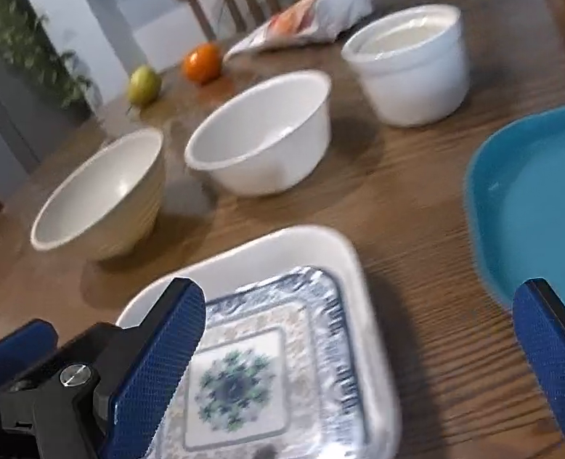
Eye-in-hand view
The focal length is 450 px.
From the viewpoint of this photo, the spot at pixel (25, 266) is 17 inches away.
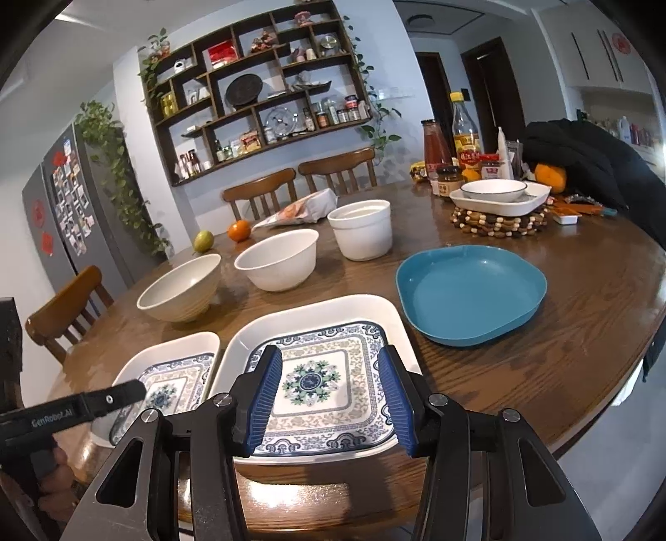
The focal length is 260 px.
From the viewpoint of this photo, the spot at pixel (509, 102) is 72 inches away.
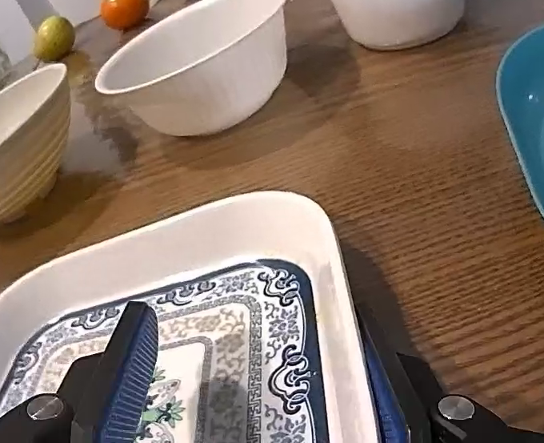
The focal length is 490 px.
From the viewpoint of this photo, the spot at pixel (316, 249) is 6 inches away.
